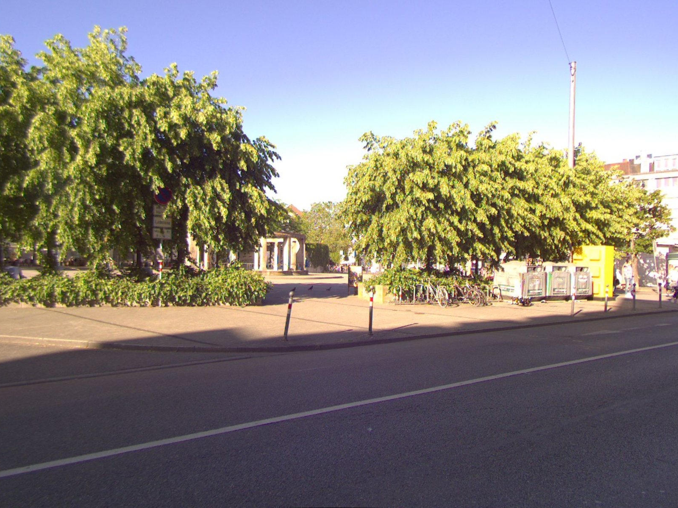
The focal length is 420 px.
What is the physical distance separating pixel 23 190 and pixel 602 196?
23.5 metres

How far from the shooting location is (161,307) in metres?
12.3

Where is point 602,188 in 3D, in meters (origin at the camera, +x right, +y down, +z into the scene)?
(12.31, -2.94, 19.56)

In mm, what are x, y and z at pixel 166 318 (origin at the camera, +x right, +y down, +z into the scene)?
(-4240, 1524, 10215)

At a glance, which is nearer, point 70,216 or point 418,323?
point 418,323

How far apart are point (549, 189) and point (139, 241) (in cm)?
1699

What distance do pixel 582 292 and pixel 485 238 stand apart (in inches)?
204

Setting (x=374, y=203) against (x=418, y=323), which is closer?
(x=418, y=323)

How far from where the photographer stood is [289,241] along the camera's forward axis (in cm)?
3487

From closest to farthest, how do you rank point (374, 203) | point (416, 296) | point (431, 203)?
point (416, 296)
point (374, 203)
point (431, 203)

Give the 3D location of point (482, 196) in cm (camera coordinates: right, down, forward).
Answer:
(553, -215, 1616)

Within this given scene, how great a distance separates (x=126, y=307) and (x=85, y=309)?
1.06 meters

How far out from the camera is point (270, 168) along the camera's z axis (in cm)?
1468

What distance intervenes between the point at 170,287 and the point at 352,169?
854 cm

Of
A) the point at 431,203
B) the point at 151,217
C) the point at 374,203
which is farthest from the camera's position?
the point at 431,203

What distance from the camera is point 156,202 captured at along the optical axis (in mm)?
13091

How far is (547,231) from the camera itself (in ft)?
66.2

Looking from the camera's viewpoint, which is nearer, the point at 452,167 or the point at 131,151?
the point at 131,151

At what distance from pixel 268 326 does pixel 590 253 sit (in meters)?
16.6

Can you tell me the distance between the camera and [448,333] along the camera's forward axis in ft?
31.3

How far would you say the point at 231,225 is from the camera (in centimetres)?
1408

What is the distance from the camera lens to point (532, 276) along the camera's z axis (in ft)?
55.3

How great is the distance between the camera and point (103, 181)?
38.6ft
